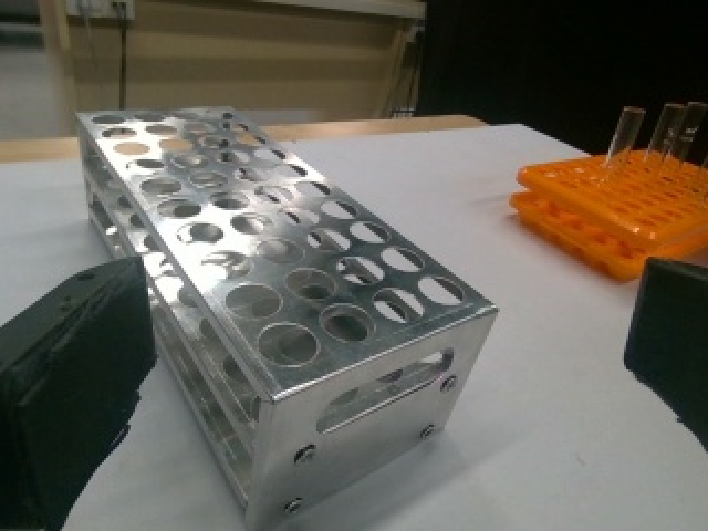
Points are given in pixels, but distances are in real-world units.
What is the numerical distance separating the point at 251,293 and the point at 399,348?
5.5 cm

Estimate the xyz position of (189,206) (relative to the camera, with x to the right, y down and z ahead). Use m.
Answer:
(-0.073, -0.026, 0.209)

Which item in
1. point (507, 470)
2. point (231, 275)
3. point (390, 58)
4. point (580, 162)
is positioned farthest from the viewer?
point (390, 58)

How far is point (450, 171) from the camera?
1.698 ft

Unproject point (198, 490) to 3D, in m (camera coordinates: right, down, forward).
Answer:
(-0.061, 0.087, 0.184)

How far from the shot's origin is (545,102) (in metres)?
1.375

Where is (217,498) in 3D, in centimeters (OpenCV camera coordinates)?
(-5.2, 9.0, 18.2)

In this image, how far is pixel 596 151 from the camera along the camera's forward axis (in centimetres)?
126.3

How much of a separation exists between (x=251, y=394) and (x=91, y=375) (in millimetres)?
91

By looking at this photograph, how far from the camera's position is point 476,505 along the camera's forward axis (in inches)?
7.77

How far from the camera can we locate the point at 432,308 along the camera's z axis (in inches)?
7.14

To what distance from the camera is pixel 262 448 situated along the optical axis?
0.145 metres

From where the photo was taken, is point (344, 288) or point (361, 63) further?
point (361, 63)

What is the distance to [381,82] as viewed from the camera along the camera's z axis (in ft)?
6.437

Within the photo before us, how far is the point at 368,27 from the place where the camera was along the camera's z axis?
1.796 metres

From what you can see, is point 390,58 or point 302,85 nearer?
point 302,85

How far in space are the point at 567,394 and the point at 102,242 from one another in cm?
28.9

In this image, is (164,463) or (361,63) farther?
(361,63)

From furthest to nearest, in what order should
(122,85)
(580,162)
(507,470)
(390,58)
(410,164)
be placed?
(390,58) > (122,85) > (410,164) > (580,162) > (507,470)

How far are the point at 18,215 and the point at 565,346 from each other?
361 mm

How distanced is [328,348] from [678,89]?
124.9 cm

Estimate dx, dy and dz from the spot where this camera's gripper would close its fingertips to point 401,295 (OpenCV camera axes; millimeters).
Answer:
(12, 4, 70)

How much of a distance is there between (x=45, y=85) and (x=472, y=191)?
2.883 meters

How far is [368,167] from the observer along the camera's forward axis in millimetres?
485

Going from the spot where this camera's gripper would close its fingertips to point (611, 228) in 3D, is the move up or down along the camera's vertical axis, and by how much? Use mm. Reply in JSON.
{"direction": "up", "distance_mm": 34}

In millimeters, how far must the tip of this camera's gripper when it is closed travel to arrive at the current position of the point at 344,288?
67

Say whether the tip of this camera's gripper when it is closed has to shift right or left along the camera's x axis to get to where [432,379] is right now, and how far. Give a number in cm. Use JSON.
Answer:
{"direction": "right", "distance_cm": 2.5}
